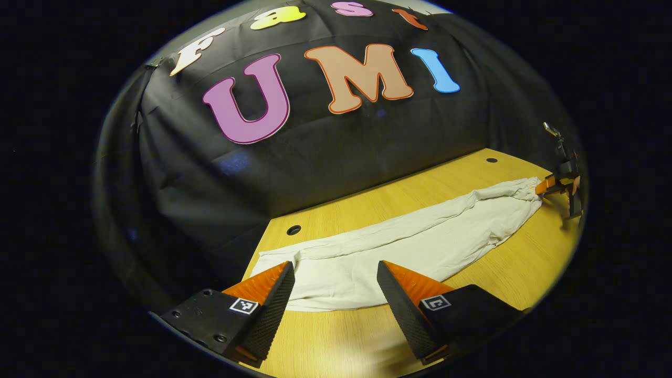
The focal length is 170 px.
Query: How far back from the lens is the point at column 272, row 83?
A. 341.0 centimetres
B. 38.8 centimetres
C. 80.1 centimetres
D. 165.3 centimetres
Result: B
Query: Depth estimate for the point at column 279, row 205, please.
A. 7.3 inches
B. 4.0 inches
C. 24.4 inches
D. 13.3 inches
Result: C
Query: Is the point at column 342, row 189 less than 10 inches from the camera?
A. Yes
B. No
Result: B
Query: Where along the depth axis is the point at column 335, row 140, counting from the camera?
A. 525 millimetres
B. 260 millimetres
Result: A
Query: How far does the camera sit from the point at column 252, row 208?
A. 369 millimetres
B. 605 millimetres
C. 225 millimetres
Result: B
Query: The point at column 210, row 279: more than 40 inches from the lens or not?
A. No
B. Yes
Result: A
